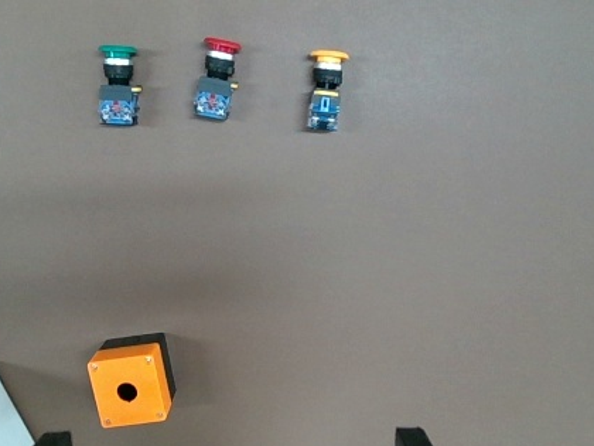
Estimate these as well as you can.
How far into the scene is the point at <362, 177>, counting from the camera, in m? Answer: 0.597
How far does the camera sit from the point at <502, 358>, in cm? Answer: 64.5
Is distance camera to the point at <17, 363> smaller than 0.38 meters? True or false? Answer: False.
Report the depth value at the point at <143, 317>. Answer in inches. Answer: 24.3
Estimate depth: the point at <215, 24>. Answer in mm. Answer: 561
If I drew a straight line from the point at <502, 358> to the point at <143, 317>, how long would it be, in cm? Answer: 42.0
